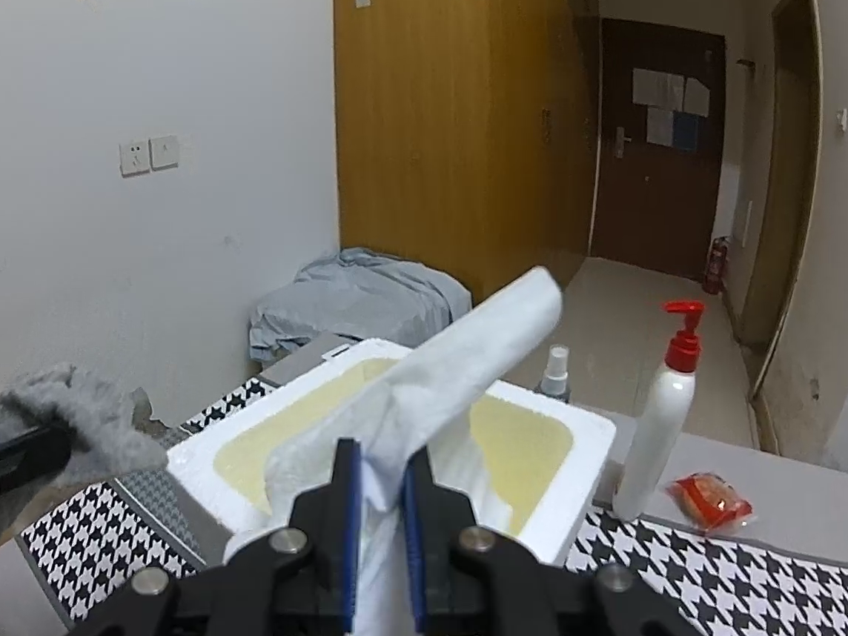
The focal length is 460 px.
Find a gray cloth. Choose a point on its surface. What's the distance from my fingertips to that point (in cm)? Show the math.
Where the fingertips would meet: at (383, 459), depth ~ 12.9 cm
Gray cloth: at (360, 293), depth ~ 145.4 cm
Forward = object depth - fingertip depth = 145.4 - 12.9 = 132.5 cm
Right of the fingertips ~ -6.3 cm
Down from the fingertips ~ -16.7 cm
Distance = sqrt(forward**2 + right**2 + down**2) = sqrt(132.5**2 + (-6.3)**2 + (-16.7)**2) = 133.7 cm
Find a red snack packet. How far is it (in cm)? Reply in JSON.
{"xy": [706, 497], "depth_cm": 32.6}
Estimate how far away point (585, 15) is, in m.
2.20
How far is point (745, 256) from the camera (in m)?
2.22
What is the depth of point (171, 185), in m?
1.08
